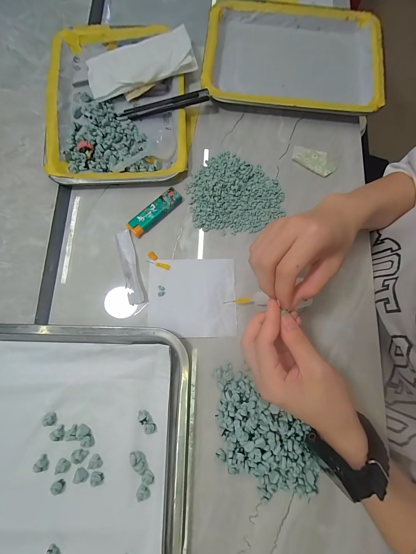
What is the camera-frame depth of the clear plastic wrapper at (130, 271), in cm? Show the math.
Edge pixels: (122, 230), (139, 305)
Real size across the view ~ 9.7 cm
Size in pixels = sqrt((139 - 122)**2 + (305 - 230)**2) = 77 px
Focal length ~ 250 px
Depth = focal length * real size / size in pixels = 250 * 9.7 / 77 = 31.5 cm
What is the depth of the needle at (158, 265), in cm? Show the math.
Edge pixels: (147, 261), (170, 266)
Real size across the view ~ 3.0 cm
Size in pixels = sqrt((170 - 147)**2 + (266 - 261)**2) = 24 px
Depth = focal length * real size / size in pixels = 250 * 3.0 / 24 = 31.2 cm
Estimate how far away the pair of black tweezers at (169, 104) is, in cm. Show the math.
Edge pixels: (117, 118), (209, 94)
Real size across the view ~ 13.1 cm
Size in pixels = sqrt((209 - 117)**2 + (118 - 94)**2) = 95 px
Depth = focal length * real size / size in pixels = 250 * 13.1 / 95 = 34.5 cm
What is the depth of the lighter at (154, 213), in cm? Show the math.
Edge pixels: (131, 232), (178, 192)
Real size across the view ~ 8.1 cm
Size in pixels = sqrt((178 - 131)**2 + (232 - 192)**2) = 62 px
Depth = focal length * real size / size in pixels = 250 * 8.1 / 62 = 32.7 cm
